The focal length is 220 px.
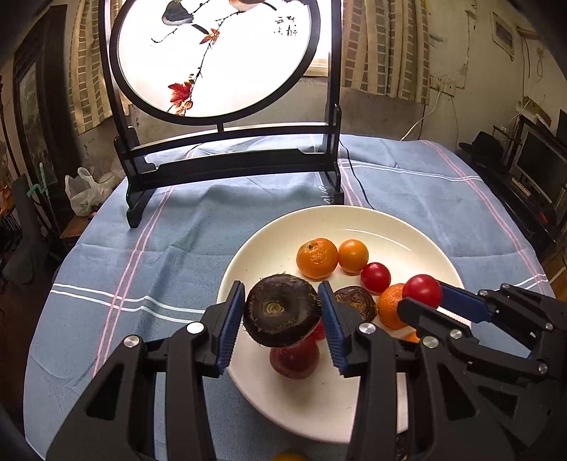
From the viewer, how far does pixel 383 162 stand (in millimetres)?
427

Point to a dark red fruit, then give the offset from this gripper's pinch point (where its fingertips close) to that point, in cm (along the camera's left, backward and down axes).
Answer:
(294,358), offset (-1.0, -0.8, 5.5)

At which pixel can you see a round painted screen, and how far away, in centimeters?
[216, 56], 21.3 centimeters

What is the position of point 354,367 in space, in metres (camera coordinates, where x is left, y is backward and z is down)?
(-0.026, -0.063, 0.047)

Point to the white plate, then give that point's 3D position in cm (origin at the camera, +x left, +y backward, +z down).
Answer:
(354, 220), at (-9.3, -26.4, -1.7)

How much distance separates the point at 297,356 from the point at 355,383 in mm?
68

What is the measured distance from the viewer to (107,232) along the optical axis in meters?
0.288

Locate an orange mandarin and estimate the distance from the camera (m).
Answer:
(389, 306), 0.170 m

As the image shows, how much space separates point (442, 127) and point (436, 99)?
164mm

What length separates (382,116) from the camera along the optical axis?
34.20 inches

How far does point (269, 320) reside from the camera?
10.4 centimetres

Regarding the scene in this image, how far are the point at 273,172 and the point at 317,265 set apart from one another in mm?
197

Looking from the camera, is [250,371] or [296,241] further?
[296,241]

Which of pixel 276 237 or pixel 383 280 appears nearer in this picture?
pixel 383 280

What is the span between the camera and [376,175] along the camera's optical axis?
38.8 centimetres

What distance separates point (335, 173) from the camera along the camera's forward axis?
31.0 centimetres

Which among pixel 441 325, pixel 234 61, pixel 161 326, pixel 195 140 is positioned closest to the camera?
pixel 441 325

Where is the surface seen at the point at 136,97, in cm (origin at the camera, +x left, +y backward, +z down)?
(20.8, -21.8, -19.7)

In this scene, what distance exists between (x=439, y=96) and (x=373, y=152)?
0.831 m

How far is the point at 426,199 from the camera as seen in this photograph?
13.22 inches

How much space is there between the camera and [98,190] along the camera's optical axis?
76.9 centimetres

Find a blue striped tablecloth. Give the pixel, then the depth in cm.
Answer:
(141, 248), 26.7 cm
